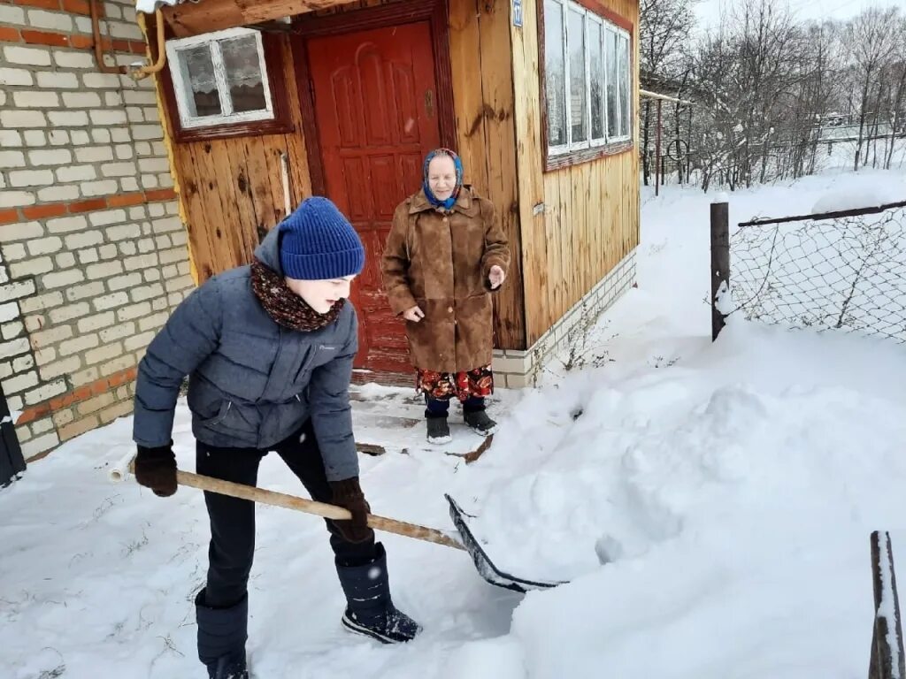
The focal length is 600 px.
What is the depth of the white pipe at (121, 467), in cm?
191.9
